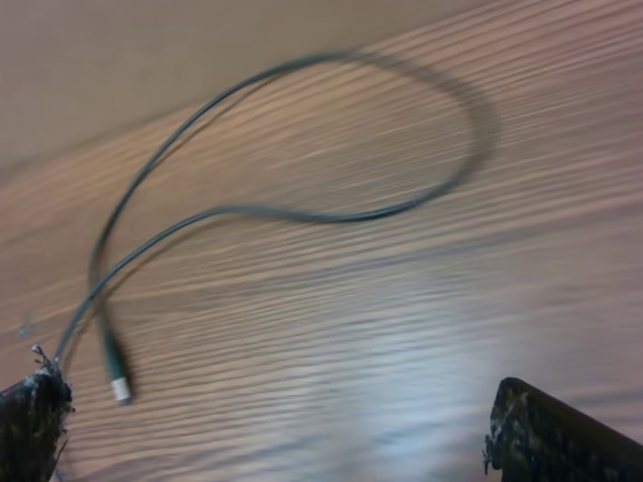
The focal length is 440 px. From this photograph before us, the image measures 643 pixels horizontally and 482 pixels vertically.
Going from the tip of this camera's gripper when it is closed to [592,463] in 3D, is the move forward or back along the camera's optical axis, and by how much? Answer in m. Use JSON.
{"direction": "back", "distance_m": 0.024}

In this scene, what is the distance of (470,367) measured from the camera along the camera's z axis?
8.58 inches

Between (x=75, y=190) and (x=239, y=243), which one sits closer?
(x=239, y=243)

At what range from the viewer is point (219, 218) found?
0.954ft

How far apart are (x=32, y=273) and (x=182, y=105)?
17.7cm

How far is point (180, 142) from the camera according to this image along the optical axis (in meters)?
0.330

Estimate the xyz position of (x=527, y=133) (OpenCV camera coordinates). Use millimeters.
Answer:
(118, -63, 262)

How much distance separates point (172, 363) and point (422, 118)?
21.9 cm

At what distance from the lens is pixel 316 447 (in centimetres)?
21.8

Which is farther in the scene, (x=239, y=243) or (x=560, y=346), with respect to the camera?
(x=239, y=243)

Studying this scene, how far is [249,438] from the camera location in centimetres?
22.8

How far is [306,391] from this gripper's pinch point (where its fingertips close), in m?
0.144

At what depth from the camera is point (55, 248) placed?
31.7 cm

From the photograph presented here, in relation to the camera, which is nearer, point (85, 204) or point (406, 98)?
point (406, 98)

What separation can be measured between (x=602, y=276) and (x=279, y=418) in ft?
0.575

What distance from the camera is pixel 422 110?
0.941 ft

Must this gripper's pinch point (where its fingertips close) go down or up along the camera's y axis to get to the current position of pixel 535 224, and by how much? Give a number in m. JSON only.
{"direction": "up", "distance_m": 0.043}

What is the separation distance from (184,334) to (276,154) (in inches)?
5.32

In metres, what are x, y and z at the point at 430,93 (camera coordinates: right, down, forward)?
(0.071, -0.097, 0.291)

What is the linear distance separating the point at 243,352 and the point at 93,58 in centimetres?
23.3

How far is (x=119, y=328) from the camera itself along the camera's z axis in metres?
0.274

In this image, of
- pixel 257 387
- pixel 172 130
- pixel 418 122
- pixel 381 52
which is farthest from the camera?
pixel 172 130

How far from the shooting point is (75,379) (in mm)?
266

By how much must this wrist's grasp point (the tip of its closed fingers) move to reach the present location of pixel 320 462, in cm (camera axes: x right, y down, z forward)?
(0.8, 7.5, 12.1)

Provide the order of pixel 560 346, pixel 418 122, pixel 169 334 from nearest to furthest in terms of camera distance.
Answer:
pixel 560 346, pixel 169 334, pixel 418 122

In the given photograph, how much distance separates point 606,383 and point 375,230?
0.130m

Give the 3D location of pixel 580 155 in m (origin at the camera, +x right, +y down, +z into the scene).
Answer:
(0.141, -0.047, 0.249)
